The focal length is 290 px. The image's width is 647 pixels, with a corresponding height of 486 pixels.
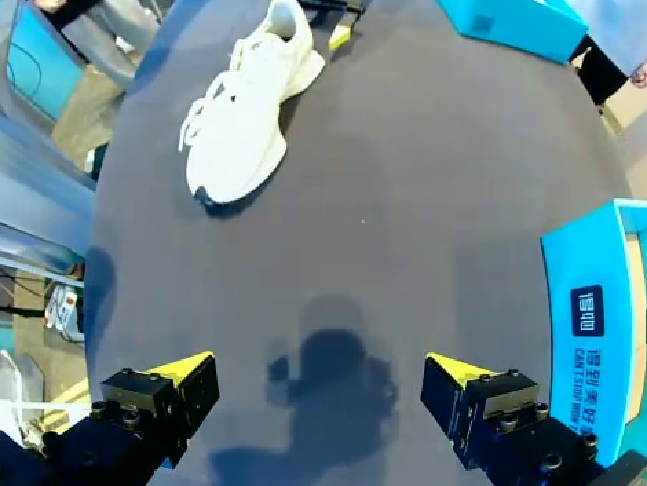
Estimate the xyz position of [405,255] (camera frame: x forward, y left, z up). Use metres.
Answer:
(0.312, -0.091, -0.013)

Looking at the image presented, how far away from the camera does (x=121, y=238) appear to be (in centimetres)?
33.3

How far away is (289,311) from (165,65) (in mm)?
505

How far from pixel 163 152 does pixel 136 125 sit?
0.101 metres

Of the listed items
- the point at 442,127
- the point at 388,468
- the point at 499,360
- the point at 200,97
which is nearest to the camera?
the point at 388,468

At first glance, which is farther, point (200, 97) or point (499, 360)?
point (200, 97)

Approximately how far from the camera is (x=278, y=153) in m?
0.332

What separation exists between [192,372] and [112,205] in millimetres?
389

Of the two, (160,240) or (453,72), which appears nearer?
(160,240)

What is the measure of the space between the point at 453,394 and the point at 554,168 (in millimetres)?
440

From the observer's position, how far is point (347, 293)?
0.998 feet

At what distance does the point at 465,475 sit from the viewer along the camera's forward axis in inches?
9.40

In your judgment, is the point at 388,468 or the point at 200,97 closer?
the point at 388,468

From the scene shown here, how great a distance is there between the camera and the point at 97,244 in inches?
13.11

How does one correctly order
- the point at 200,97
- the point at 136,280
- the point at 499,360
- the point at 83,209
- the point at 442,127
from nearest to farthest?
the point at 499,360, the point at 136,280, the point at 442,127, the point at 200,97, the point at 83,209

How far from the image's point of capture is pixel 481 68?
383 millimetres

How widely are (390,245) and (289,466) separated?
0.921ft

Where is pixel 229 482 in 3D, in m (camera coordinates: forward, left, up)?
(0.251, 0.116, -0.293)

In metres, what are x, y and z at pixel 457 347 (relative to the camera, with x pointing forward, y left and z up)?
(0.283, -0.150, -0.115)

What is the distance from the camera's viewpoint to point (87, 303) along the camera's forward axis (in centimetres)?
31.2

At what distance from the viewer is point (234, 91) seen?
0.293 meters

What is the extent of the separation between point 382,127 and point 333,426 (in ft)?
1.200

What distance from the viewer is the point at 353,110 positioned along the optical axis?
362 millimetres
